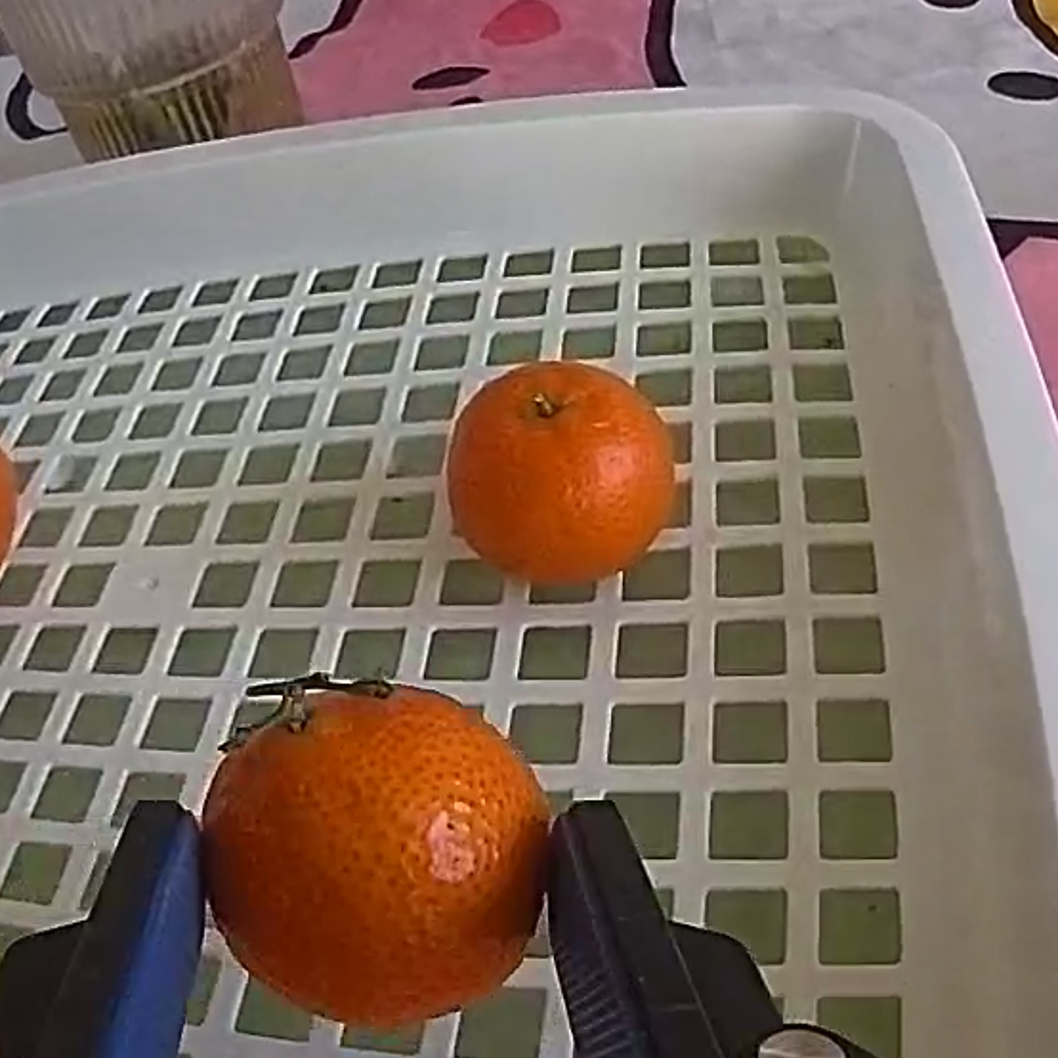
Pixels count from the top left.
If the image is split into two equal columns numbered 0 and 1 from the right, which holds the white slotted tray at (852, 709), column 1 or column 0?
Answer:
Column 0.
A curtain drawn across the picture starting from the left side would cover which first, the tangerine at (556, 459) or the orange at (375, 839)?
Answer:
The orange.
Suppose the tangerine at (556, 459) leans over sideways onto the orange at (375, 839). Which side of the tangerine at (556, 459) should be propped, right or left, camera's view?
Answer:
Left.
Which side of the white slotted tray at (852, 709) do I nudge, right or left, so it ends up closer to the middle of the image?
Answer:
Right.
